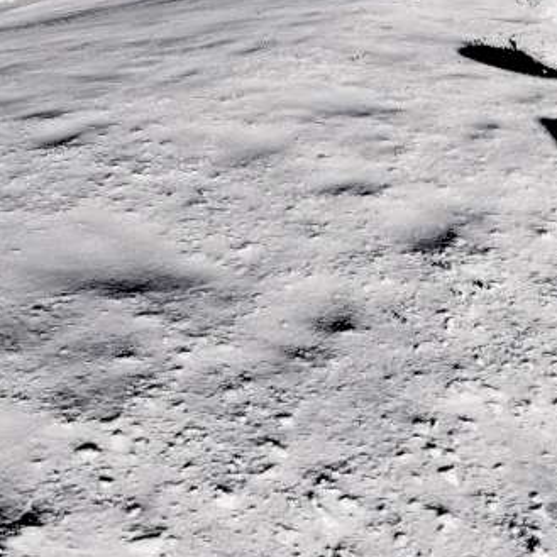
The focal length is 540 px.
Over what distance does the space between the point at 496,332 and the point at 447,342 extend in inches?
15.2

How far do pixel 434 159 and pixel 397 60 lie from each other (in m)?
3.70

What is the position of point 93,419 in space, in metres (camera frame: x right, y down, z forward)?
(-0.90, 0.68, 2.51)

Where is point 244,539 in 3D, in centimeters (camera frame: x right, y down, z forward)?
(-14, 102, 208)

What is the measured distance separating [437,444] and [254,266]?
1809mm

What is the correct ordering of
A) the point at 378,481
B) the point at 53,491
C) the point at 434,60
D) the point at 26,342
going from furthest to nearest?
the point at 434,60 → the point at 26,342 → the point at 378,481 → the point at 53,491

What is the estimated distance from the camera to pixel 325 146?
5.88 m

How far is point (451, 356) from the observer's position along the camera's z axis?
10.6 feet

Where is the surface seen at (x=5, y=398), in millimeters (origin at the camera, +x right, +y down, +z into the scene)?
(-1385, 610, 2560)

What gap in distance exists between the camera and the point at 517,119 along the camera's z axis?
6.75 m

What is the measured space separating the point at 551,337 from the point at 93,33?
1176 cm

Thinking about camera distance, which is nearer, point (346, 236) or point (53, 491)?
point (53, 491)

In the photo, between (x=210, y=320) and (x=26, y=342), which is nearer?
(x=26, y=342)

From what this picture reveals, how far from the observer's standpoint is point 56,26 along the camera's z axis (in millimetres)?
15561

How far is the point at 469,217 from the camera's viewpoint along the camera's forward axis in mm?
4683

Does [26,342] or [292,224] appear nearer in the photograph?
[26,342]

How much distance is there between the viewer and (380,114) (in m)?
6.63

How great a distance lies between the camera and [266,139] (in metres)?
5.96

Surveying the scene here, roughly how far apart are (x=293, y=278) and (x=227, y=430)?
1518mm

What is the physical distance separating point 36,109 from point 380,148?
442 cm

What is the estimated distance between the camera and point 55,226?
4324 millimetres

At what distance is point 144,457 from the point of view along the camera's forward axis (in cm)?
234

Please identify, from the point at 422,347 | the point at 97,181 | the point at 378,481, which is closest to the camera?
the point at 378,481
